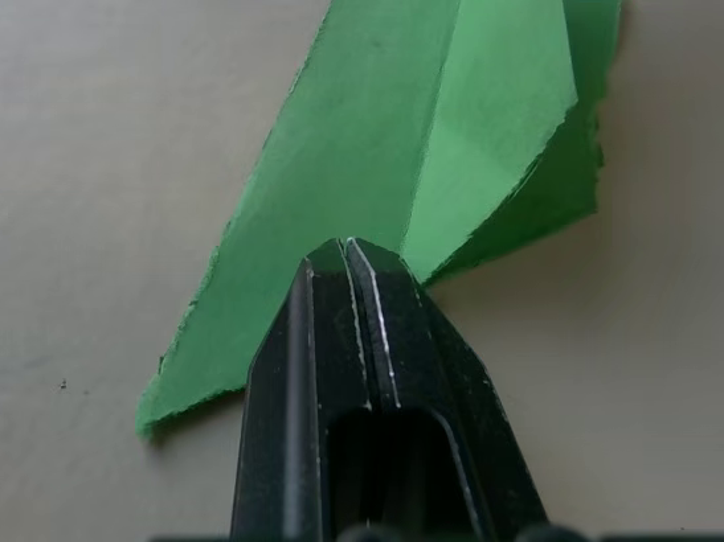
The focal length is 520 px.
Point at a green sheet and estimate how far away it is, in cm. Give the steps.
Pixel: (432, 138)
Endpoints: (271, 131), (517, 247)
Size in pixels = √((517 - 271)² + (247 - 131)²) = 272 px
Actual size ≈ 5.9 cm
Distance from the camera = focal length · actual size / size in pixels = 520 · 5.9 / 272 = 11.3 cm
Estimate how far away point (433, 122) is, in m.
0.124
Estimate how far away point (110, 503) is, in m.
0.083
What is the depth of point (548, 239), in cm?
10.5
